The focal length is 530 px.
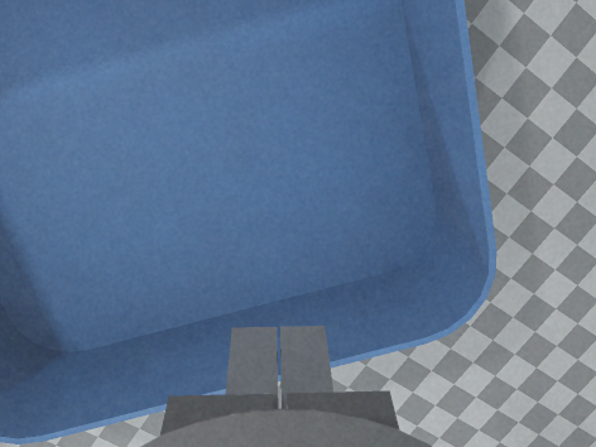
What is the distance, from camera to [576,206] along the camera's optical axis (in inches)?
13.65

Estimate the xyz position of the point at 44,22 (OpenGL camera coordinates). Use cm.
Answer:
(-13.6, 10.8, -28.2)

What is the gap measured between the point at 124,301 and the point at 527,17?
11.70 inches

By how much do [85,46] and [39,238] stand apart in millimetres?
119

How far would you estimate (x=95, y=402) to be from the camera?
0.29 m

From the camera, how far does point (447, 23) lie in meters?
0.23

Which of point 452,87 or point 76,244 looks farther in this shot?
point 76,244

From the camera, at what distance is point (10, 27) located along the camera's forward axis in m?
0.28

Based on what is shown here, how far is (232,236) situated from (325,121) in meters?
0.09

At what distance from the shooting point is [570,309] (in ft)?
1.22

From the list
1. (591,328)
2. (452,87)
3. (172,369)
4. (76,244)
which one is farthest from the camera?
(591,328)

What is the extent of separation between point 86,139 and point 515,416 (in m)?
0.36

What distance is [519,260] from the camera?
356mm

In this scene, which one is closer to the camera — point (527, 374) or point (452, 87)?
point (452, 87)

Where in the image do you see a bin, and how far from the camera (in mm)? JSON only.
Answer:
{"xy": [169, 192], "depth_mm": 318}

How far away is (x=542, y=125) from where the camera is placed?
1.073 ft

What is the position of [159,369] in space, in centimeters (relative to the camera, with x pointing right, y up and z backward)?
(-8.0, -8.4, -30.5)

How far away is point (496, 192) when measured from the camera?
1.112 feet
